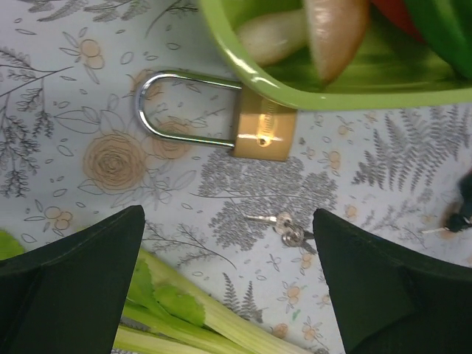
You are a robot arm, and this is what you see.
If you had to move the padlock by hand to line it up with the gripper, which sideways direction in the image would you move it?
Left.
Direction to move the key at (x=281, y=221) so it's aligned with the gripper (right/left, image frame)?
Left.
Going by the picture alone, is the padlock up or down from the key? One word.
Up.
